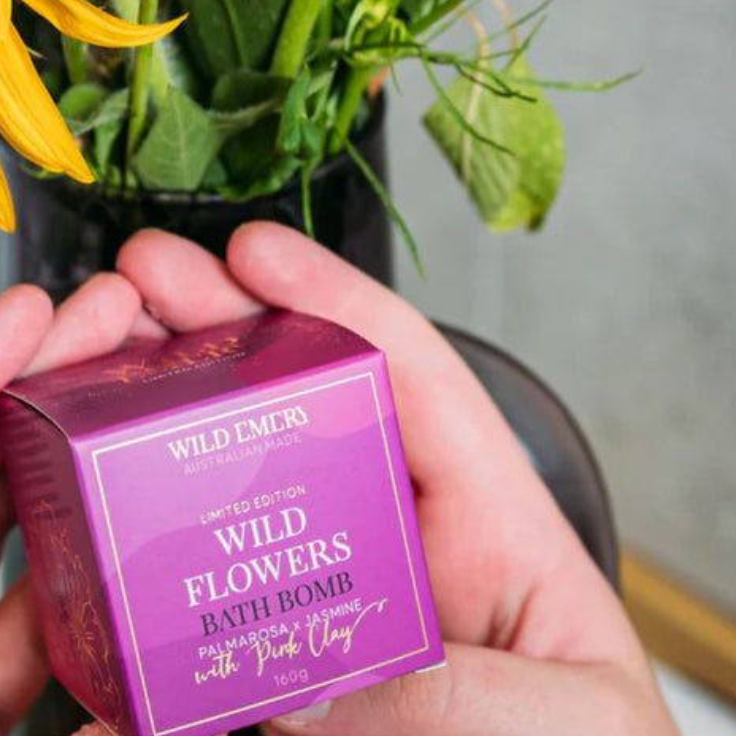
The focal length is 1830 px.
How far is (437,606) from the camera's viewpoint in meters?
0.60

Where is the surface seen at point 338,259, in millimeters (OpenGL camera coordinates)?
(-9, 32, -545)

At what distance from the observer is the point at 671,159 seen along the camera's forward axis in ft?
2.91

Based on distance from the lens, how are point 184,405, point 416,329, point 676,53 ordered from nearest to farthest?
point 184,405, point 416,329, point 676,53

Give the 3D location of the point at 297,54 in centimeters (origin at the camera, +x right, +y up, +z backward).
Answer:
(-2, 9, -51)

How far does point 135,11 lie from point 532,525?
8.0 inches

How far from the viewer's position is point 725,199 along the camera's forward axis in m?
0.87

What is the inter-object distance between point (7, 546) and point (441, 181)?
444 mm

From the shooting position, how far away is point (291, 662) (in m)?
0.46

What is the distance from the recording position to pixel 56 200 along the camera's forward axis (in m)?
0.55

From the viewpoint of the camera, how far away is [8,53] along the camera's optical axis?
0.46m

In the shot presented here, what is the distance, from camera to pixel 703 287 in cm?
90

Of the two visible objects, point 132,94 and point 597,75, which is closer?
point 132,94

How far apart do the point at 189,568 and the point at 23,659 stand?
181 millimetres

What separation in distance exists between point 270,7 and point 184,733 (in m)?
0.20

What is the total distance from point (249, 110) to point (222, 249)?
0.16 ft

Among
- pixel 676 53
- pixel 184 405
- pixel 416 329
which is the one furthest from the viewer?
pixel 676 53

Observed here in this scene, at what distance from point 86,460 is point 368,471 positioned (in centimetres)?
8

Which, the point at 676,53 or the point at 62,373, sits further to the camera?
the point at 676,53

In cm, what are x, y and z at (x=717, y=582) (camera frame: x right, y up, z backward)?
(18, -11, -96)

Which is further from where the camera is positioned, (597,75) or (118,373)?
(597,75)

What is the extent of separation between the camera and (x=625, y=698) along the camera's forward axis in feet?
1.84

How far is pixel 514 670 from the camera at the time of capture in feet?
1.71
